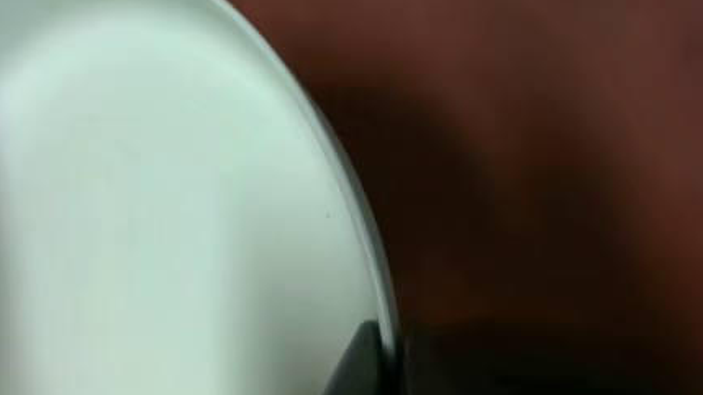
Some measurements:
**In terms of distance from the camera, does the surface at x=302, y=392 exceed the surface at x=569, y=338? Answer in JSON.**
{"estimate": false}

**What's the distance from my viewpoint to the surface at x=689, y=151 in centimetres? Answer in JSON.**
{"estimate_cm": 29.2}

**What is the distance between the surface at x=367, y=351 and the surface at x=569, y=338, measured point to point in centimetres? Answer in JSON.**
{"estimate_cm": 21.2}

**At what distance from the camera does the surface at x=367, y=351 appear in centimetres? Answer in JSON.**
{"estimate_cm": 8.1}

